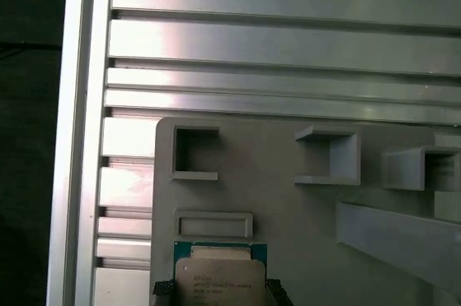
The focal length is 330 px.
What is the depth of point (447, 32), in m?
0.27
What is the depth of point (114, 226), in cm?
25.9
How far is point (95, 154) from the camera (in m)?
0.26
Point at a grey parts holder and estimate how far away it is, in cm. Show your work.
Pixel: (425, 167)
Opposite edges: (423, 146), (423, 190)
Span in the image = 190 - 146 = 44 px
Real span ≈ 2.9 cm
Depth = focal length · real span / span in the image = 330 · 2.9 / 44 = 21.8 cm
